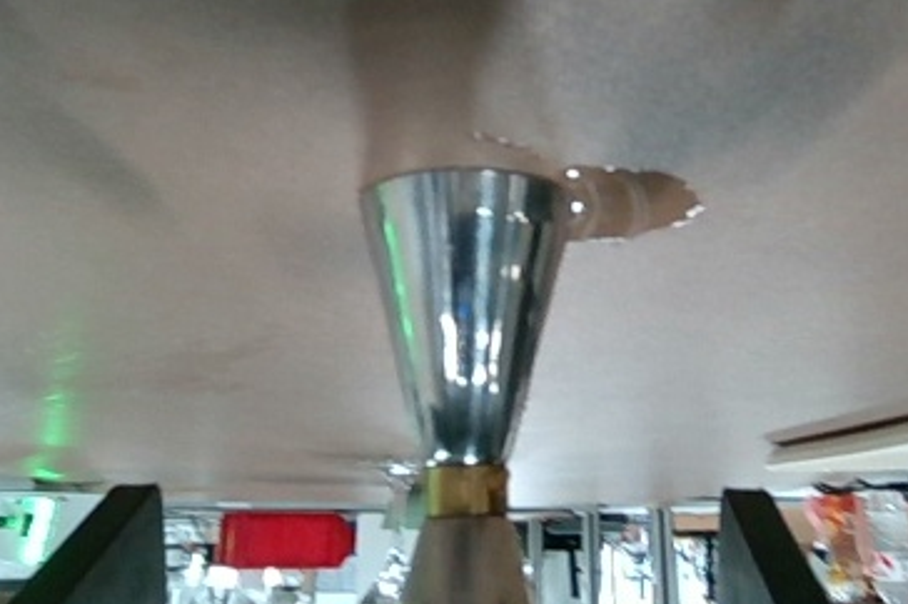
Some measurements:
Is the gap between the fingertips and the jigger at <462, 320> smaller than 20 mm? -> No.
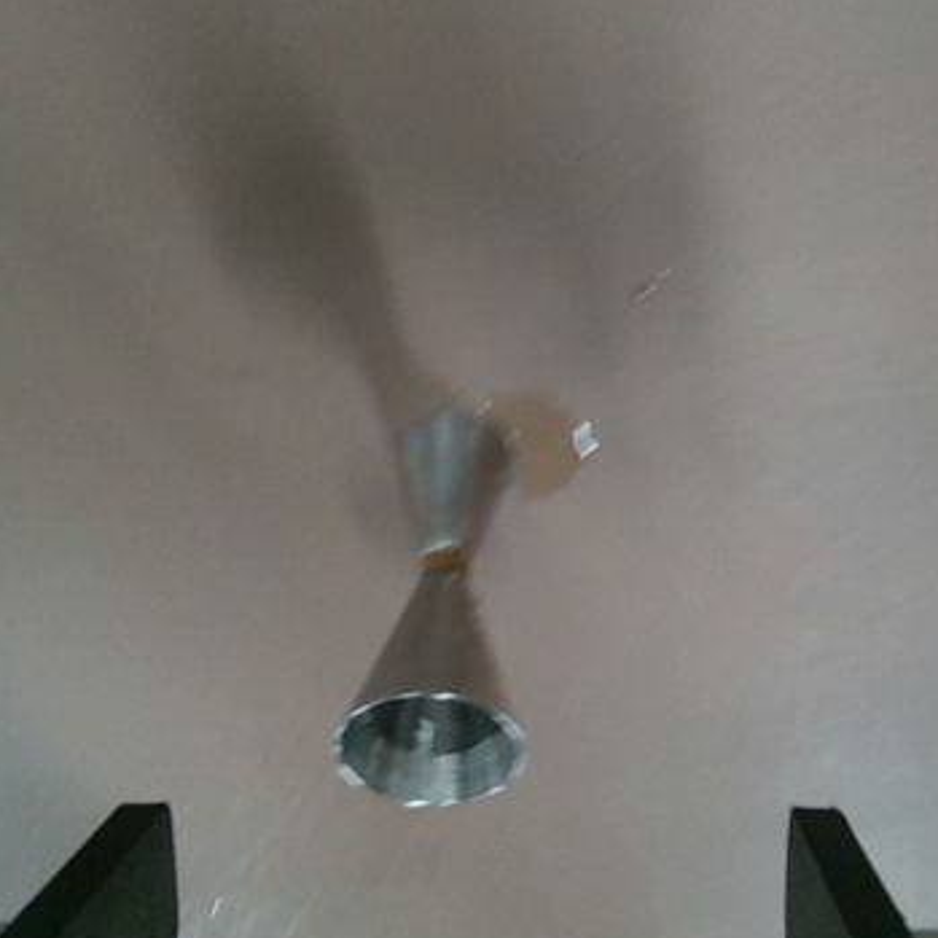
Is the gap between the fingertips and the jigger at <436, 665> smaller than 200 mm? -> Yes.
